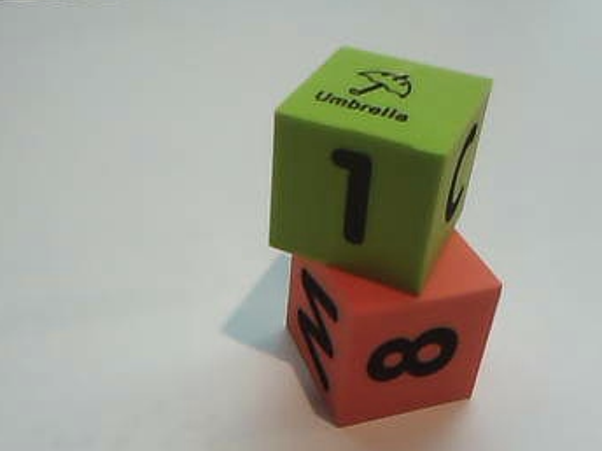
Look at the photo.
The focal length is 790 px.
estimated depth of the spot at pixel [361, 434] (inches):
10
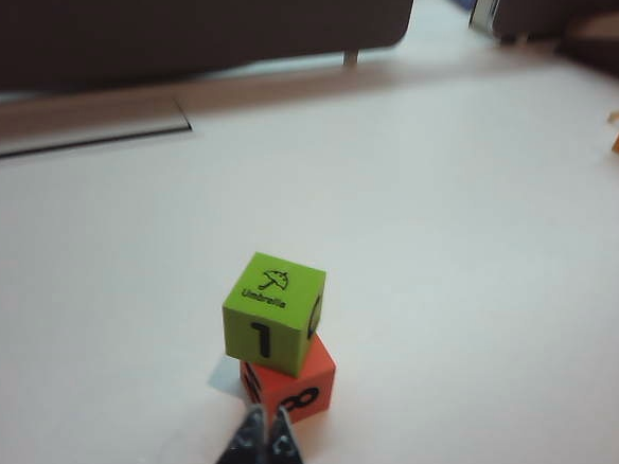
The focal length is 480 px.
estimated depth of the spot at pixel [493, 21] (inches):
37
